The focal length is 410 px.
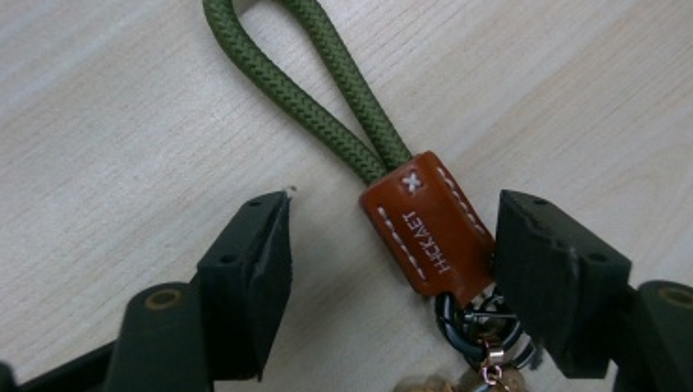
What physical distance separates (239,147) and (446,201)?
5.6cm

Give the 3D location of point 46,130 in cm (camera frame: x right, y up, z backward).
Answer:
(-7.5, 1.6, -10.3)

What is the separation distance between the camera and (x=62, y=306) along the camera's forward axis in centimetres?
10.3

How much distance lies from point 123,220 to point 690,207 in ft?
0.561

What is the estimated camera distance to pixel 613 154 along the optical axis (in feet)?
0.410

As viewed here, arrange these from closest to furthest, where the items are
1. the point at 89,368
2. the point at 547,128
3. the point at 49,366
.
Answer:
the point at 89,368 < the point at 49,366 < the point at 547,128

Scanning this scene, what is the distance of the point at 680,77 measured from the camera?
5.08 inches

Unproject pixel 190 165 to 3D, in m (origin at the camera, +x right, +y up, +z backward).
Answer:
(-0.040, 0.008, -0.108)

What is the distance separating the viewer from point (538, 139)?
122 mm

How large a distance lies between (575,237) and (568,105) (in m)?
0.068

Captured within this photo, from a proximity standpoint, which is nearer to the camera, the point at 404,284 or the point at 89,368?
the point at 89,368

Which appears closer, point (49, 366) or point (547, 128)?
point (49, 366)

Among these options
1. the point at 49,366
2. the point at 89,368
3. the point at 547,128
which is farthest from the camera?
the point at 547,128

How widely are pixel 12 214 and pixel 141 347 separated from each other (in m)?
0.072

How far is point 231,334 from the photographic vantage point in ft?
0.227

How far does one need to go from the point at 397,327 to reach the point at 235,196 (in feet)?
0.187

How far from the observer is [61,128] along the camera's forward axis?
10.4 cm

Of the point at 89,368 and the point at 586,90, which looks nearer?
the point at 89,368

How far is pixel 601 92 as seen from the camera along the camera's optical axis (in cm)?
12.5

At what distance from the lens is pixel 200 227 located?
10.8 cm

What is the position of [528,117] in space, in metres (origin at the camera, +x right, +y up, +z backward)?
(0.056, 0.024, -0.121)

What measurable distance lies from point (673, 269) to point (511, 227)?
0.083 meters

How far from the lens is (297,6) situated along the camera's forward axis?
0.107 m
